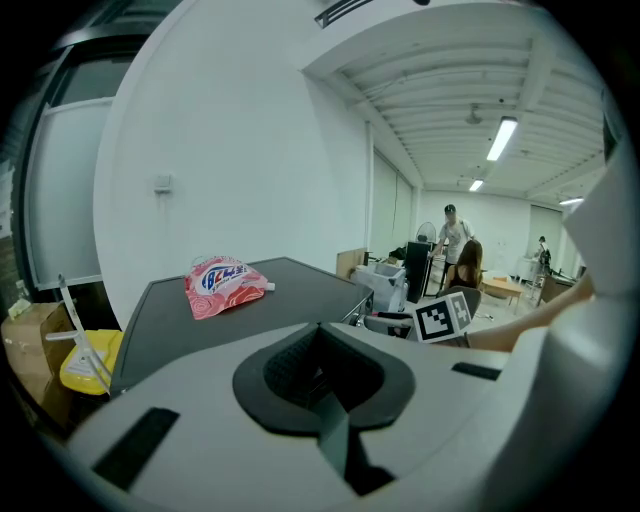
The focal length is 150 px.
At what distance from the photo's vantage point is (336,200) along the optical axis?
135.3 cm

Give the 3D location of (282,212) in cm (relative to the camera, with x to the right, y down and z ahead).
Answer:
(-24.5, -27.6, 98.6)

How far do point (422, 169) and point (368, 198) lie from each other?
110.32 inches

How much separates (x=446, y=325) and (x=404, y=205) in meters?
4.034

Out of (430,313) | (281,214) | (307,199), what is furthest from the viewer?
(307,199)

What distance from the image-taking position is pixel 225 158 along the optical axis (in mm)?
659

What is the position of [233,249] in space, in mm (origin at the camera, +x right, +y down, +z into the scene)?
(-494, -21, 807)

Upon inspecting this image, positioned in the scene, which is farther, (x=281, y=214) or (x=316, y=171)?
(x=316, y=171)

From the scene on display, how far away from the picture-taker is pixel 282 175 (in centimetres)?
92.4

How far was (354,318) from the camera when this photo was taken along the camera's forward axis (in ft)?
1.088

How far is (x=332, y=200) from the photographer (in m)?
1.316

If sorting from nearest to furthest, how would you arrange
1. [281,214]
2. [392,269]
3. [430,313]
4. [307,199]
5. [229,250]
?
[430,313] < [229,250] < [281,214] < [307,199] < [392,269]

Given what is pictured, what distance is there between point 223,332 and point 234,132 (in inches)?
38.22

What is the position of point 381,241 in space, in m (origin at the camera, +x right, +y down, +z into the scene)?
(1.180, -0.219, 2.707)

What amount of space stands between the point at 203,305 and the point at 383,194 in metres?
2.833

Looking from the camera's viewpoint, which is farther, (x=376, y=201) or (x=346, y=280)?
(x=376, y=201)

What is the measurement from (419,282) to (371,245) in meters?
0.997

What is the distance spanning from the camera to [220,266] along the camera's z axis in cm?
38.9

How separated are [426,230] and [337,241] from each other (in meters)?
2.439

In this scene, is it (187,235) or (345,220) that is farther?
(345,220)

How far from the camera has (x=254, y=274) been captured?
1.380 feet

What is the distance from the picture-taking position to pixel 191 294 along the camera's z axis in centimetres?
29.8

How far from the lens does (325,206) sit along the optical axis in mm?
1264
